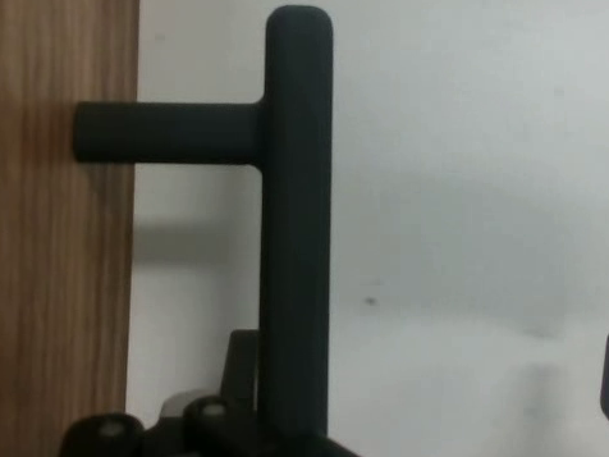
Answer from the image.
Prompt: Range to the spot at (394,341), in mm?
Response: 238 mm.

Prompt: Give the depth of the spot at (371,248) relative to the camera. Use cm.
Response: 24.0 cm.

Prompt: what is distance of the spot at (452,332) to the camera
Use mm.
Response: 238 mm.

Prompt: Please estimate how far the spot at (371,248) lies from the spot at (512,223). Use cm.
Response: 4.4 cm.

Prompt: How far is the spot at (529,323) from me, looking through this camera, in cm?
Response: 23.7 cm.

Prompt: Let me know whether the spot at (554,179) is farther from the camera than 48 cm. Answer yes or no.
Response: No.

